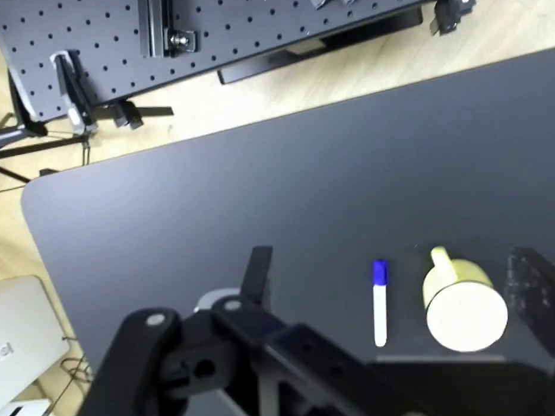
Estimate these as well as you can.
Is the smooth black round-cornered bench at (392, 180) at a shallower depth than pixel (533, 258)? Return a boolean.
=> False
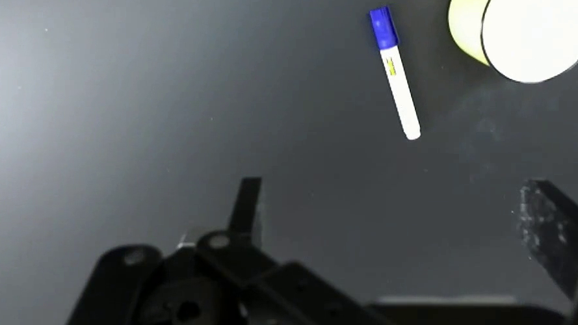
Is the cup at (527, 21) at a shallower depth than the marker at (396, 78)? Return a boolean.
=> True
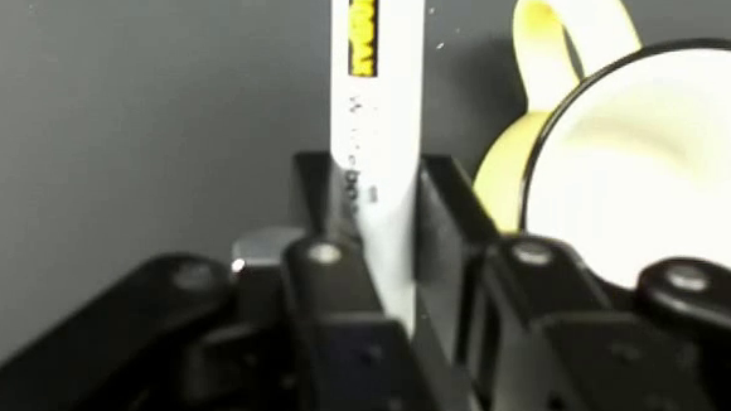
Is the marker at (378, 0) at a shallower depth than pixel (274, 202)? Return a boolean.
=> True
